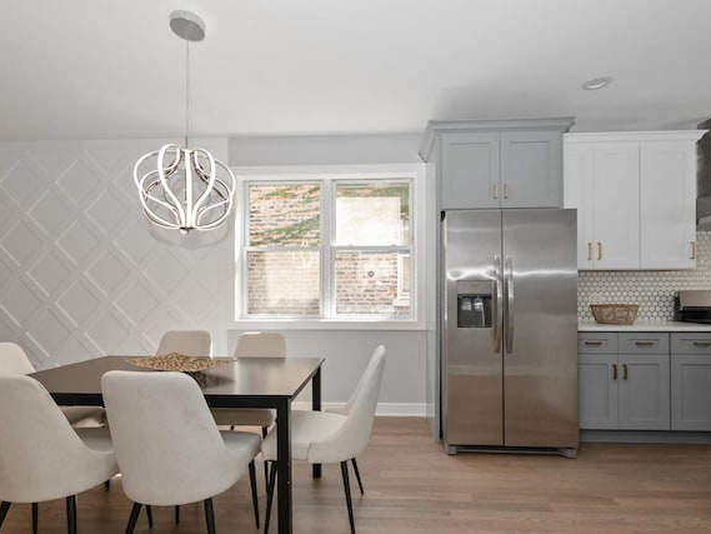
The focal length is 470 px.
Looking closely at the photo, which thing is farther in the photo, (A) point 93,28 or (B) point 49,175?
(B) point 49,175

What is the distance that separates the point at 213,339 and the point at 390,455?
1953 millimetres

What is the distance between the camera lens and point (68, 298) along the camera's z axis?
4.34m

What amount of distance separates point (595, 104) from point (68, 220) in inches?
179

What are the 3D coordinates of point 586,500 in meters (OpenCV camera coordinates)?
(1.26, 1.27, 2.57)

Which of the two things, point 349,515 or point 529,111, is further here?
point 529,111

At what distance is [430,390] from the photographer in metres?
3.87

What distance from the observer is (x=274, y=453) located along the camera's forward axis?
2.12 m

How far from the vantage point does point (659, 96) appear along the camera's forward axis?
3292mm

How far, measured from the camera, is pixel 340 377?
420 cm

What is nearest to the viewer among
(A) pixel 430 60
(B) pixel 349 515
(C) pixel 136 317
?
(B) pixel 349 515

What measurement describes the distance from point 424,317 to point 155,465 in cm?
278

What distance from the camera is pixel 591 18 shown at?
2.33 meters

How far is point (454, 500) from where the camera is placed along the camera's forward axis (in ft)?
8.39

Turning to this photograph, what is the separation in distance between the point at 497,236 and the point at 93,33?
2.70m

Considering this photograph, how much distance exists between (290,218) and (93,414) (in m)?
2.29

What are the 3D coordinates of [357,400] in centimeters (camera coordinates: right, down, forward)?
(1, 60, 214)

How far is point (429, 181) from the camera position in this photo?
13.2 feet

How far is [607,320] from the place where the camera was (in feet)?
12.1

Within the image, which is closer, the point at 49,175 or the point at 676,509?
the point at 676,509

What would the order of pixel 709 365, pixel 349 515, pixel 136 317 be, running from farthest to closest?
pixel 136 317
pixel 709 365
pixel 349 515

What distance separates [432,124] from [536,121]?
73 centimetres

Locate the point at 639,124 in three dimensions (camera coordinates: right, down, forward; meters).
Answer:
(2.31, -1.16, 3.85)
